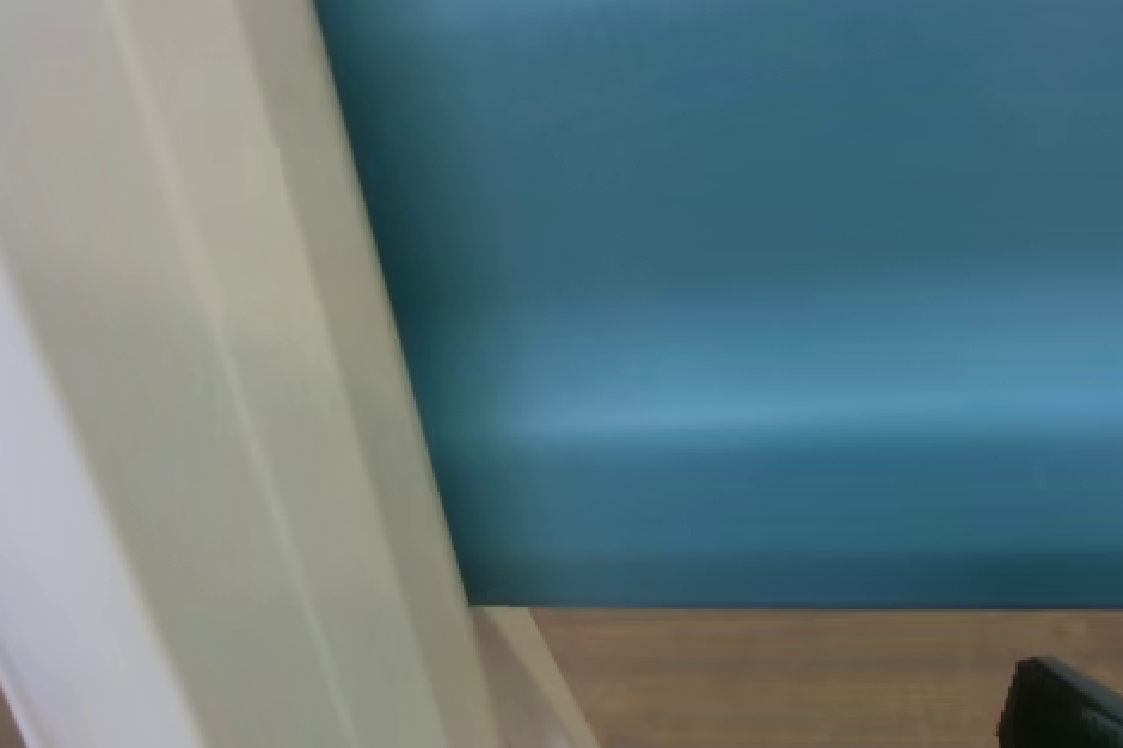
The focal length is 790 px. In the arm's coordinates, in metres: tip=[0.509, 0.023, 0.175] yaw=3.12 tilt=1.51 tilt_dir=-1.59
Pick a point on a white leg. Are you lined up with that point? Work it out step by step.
White leg: pixel (211, 474)
Where the gripper would land if lowered straight down: (659, 669)
Offset right in the picture ≈ -0.022 m
Offset up in the picture ≈ -0.027 m, after correcting for the viewing angle (in raw pixels, the point is above the landing spot)
Picture right, in the arm's axes = (cos(yaw), sin(yaw)) = (cos(3.12), sin(3.12)) = (-1.000, 0.022)
Picture up, in the arm's axes = (-sin(yaw), cos(yaw)) = (-0.022, -1.000)
Move = offset right × picture right + offset up × picture up = -0.022 × (-1.000, 0.022) + (-0.027) × (-0.022, -1.000) = (0.023, 0.027) m
Goal = tip + move = (0.509, 0.023) + (0.023, 0.027) = (0.532, 0.050) m
Length of the move = √(0.023² + 0.027²) = 0.035 m
Lined up (within 0.02 m)? 0.035 ≥ 0.02, so no
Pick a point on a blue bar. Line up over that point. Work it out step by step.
Blue bar: pixel (901, 280)
Where the gripper would land if lowered straight down: (659, 669)
Offset right in the picture ≈ 0.027 m
Offset up in the picture ≈ -0.003 m
Picture right, in the arm's axes = (cos(yaw), sin(yaw)) = (cos(3.12), sin(3.12)) = (-1.000, 0.022)
Picture up, in the arm's axes = (-sin(yaw), cos(yaw)) = (-0.022, -1.000)
Move = offset right × picture right + offset up × picture up = 0.027 × (-1.000, 0.022) + (-0.003) × (-0.022, -1.000) = (-0.027, 0.004) m
Goal = tip + move = (0.509, 0.023) + (-0.027, 0.004) = (0.482, 0.027) m
Length of the move = √((-0.027)² + 0.004²) = 0.027 m
Lined up to begin with (within 0.02 m)? 0.027 ≥ 0.02, so no
